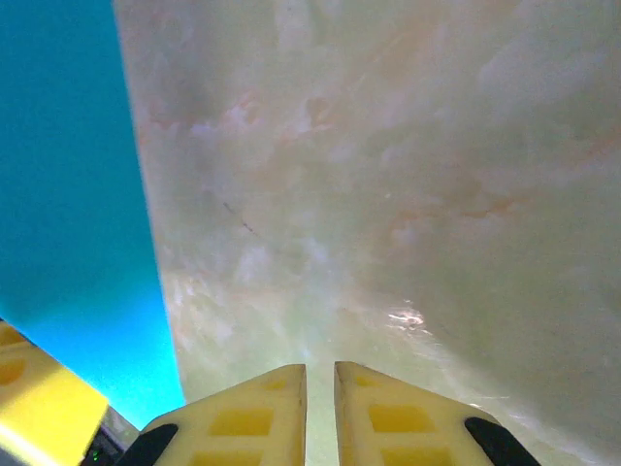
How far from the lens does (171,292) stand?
0.203 m

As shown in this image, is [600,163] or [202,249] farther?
[202,249]

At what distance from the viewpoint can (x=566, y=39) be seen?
66 millimetres

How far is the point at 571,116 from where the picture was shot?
68 millimetres

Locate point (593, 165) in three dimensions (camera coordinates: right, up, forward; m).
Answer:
(0.051, 0.012, 0.068)

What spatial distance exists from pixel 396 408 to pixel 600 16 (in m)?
0.077

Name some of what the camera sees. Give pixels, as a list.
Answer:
- paper (68, 194)

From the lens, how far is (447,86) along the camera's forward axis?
0.081 m

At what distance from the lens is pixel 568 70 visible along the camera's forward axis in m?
0.067

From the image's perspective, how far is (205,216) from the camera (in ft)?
0.526

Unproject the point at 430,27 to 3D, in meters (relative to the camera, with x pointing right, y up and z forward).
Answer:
(0.025, 0.044, 0.080)

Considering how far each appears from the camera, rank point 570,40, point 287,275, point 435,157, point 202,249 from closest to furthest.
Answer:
point 570,40 < point 435,157 < point 287,275 < point 202,249

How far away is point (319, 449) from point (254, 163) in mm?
114

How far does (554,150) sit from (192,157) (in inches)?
5.04

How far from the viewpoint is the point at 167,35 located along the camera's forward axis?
145mm

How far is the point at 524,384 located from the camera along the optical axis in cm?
8.7

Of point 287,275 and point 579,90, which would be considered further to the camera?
point 287,275

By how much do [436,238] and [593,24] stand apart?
0.163 feet
